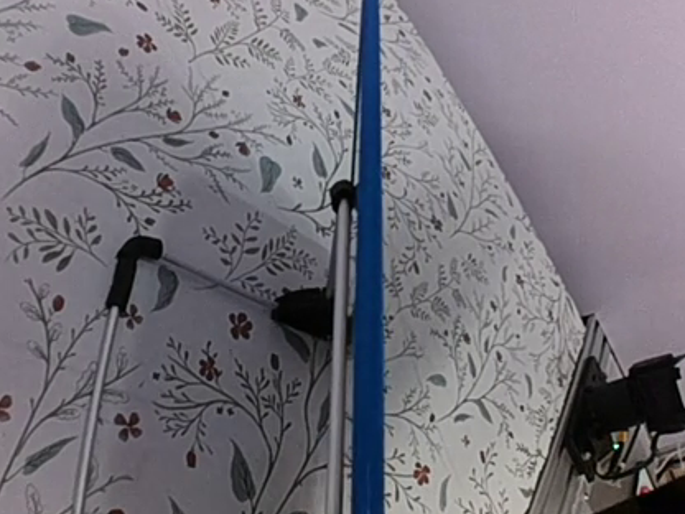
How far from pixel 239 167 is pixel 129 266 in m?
0.121

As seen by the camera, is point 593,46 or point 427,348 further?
point 593,46

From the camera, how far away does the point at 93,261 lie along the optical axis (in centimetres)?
26.0

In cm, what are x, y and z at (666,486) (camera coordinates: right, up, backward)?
(9.6, -6.8, -13.8)

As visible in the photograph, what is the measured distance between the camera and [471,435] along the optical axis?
434 mm

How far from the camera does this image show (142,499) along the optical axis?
0.226 m

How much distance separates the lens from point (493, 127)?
783 mm

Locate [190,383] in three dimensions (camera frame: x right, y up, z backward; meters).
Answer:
(-0.077, -0.063, -0.272)

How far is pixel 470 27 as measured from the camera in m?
0.754

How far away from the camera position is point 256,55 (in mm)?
434

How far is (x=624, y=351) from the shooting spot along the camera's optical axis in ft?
2.576

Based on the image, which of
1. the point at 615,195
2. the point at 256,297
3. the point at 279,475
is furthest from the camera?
the point at 615,195

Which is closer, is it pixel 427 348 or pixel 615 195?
pixel 427 348

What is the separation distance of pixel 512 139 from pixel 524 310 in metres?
0.285

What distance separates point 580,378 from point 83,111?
0.628m

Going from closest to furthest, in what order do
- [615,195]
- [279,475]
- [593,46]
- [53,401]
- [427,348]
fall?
[53,401] → [279,475] → [427,348] → [593,46] → [615,195]

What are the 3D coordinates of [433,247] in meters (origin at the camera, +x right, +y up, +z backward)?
(0.084, 0.008, -0.512)

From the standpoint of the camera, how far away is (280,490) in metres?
0.283

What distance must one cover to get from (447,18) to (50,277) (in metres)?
0.700

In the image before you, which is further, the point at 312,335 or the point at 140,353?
the point at 312,335

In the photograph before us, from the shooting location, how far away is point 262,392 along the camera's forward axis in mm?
303

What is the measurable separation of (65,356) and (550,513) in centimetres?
45.1

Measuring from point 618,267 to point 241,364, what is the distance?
645 mm
